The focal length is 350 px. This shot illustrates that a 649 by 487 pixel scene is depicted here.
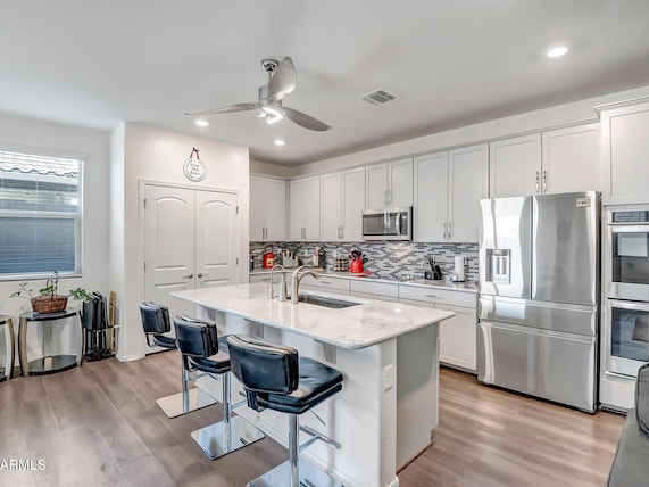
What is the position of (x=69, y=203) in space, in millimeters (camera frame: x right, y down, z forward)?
(-3066, -485, 4255)

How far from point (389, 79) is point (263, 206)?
3313mm

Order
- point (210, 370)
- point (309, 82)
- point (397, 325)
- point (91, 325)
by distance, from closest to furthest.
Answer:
point (397, 325) < point (210, 370) < point (309, 82) < point (91, 325)

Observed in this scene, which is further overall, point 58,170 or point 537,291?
point 58,170

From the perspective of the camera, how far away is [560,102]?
3.26m

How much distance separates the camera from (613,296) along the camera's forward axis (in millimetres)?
2759

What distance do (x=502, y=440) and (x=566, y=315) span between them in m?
1.20

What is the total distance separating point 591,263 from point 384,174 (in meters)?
2.57

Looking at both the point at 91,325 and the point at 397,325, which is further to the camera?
the point at 91,325

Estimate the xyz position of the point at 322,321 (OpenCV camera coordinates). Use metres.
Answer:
(-0.01, 0.46, 2.05)

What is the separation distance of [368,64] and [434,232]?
2.20 metres

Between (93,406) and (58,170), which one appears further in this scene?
(58,170)

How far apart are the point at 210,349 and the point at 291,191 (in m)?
4.09

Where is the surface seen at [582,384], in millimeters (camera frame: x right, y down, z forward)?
(2086, 1136, 2823)

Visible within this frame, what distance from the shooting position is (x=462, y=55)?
2.48 metres

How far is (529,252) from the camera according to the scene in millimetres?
3093

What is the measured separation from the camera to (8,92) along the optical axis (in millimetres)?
3191

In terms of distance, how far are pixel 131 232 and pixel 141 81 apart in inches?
70.3

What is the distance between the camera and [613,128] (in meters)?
2.75

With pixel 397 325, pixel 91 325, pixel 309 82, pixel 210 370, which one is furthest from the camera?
pixel 91 325

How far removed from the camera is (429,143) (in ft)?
13.9

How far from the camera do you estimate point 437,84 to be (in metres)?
2.96

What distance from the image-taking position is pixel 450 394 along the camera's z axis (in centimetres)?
317
